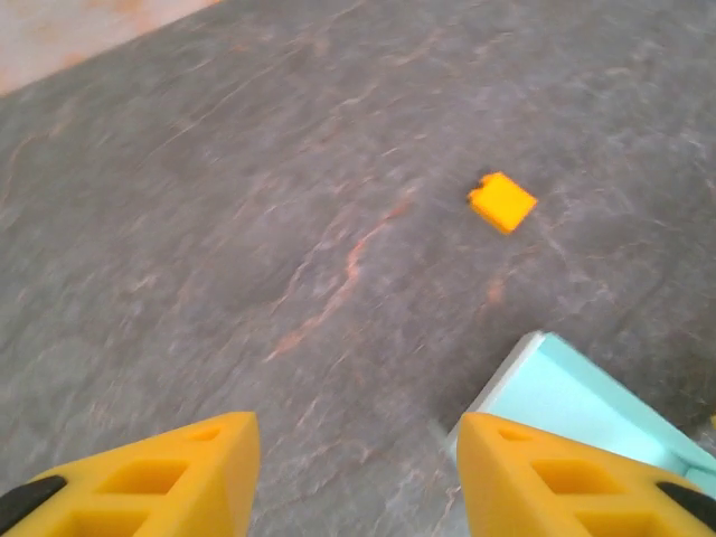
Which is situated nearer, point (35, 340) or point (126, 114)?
point (35, 340)

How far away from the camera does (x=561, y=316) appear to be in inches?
13.29

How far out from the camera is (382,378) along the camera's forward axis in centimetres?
33.5

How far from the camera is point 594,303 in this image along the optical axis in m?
0.338

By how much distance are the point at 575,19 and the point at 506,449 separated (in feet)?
1.422

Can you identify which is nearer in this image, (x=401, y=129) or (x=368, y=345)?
(x=368, y=345)

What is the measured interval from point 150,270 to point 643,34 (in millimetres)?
465

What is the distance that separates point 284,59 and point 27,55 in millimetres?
224

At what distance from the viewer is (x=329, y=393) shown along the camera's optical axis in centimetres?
33.4

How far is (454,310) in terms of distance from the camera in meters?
0.342

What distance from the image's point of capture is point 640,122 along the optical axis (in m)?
0.363

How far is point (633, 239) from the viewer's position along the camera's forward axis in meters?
0.346

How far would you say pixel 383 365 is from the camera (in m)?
0.336

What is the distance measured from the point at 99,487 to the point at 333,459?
0.938 ft

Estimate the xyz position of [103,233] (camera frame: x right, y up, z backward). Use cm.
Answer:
(-20.8, 3.0, -36.5)

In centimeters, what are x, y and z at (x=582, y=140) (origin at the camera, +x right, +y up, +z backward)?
(19.1, 10.7, -36.3)

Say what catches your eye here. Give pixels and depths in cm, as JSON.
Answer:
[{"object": "paper box", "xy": [582, 408], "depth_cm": 32.2}, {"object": "orange cube", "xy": [502, 201], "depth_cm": 34.0}]

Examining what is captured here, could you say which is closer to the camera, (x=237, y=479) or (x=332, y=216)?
(x=237, y=479)
